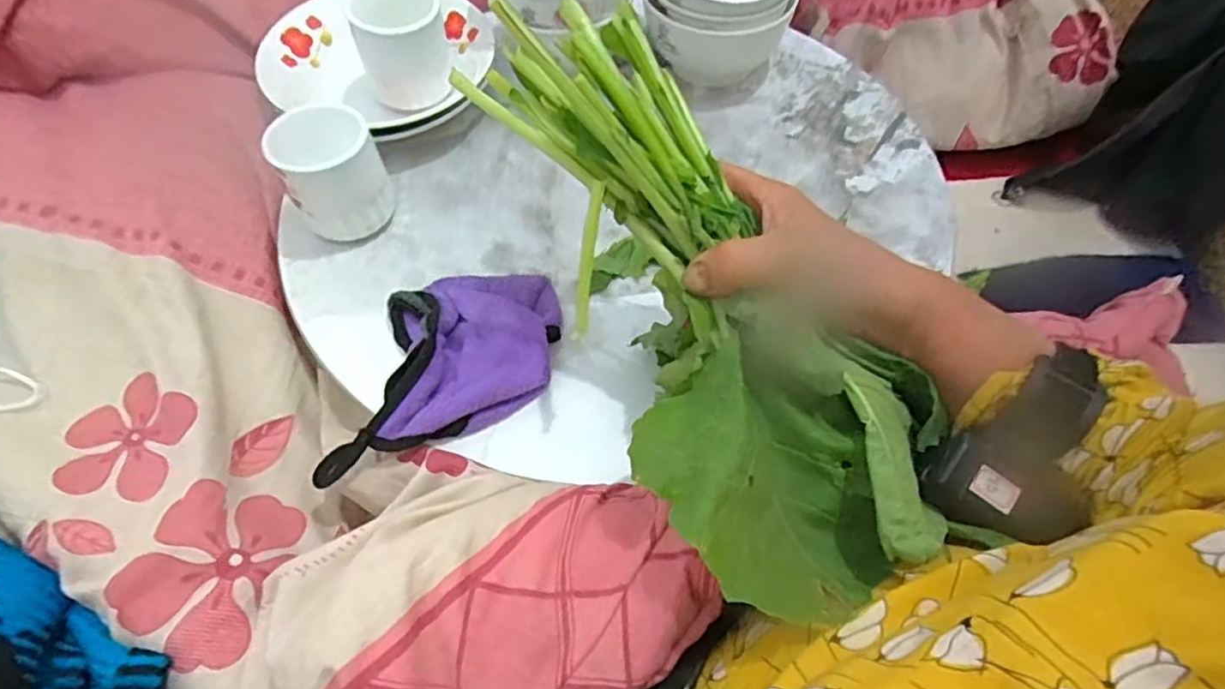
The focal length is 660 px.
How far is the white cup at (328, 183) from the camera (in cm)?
43.6
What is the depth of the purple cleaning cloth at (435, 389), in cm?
41.0
